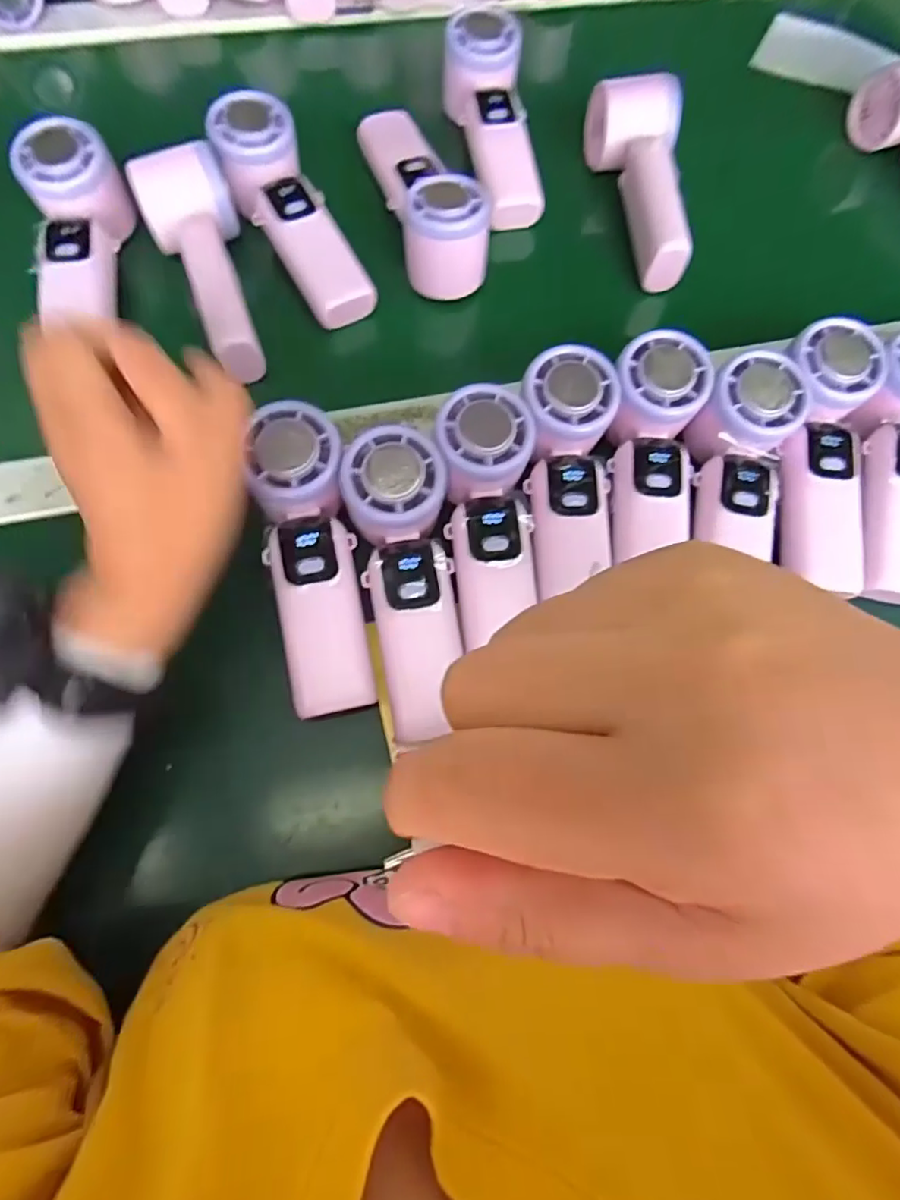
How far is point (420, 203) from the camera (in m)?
0.401
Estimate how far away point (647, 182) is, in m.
0.412
